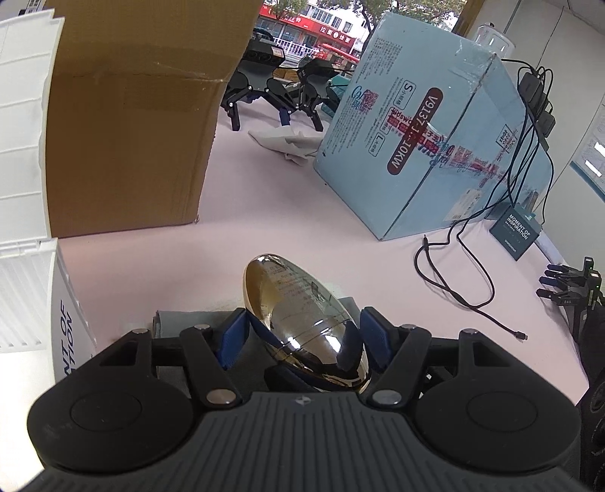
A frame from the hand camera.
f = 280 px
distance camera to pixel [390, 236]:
36.7 centimetres
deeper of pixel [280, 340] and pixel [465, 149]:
Pixel [465, 149]
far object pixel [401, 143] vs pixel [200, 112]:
Pixel [401, 143]
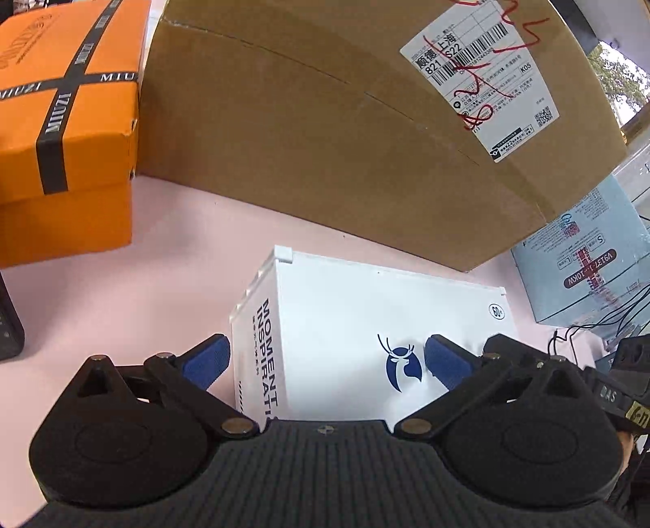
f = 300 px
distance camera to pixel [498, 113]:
17.9 centimetres
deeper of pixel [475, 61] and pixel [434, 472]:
Pixel [475, 61]
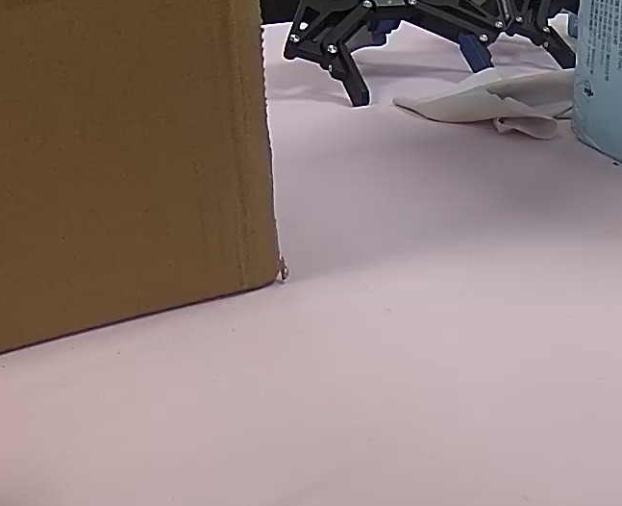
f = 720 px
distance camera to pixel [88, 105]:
21.5 centimetres
